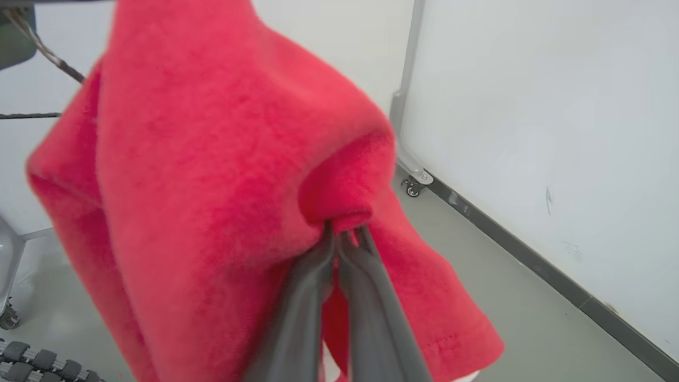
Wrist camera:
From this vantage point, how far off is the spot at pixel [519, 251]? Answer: 72.4 cm
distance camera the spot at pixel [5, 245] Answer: 56.3 cm
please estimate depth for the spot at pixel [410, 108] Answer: 89.3 cm
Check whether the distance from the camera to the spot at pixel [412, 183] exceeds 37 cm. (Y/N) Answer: Y
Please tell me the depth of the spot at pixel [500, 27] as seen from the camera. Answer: 61.5 cm
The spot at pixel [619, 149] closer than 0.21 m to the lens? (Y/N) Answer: N
